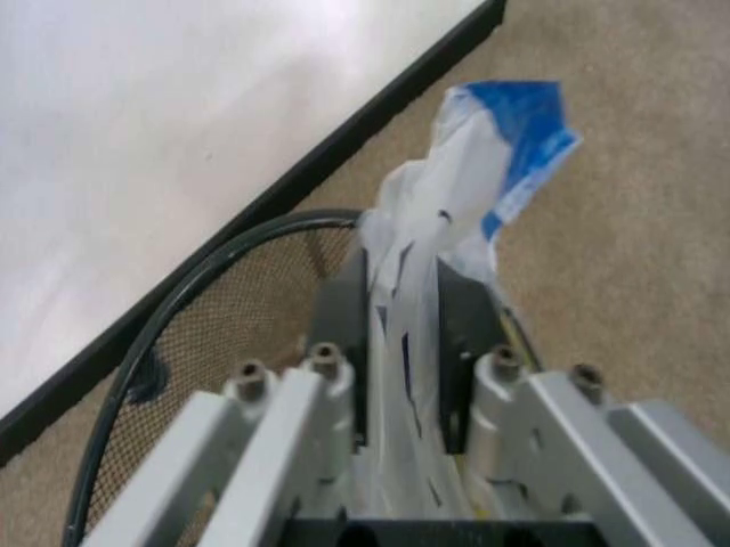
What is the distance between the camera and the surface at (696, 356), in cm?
41.7 cm.

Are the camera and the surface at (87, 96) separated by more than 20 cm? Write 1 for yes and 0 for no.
1

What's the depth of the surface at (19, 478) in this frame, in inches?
17.3 in.

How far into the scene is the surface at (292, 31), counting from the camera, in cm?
38.6 cm.

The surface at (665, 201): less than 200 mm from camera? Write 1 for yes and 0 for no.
0

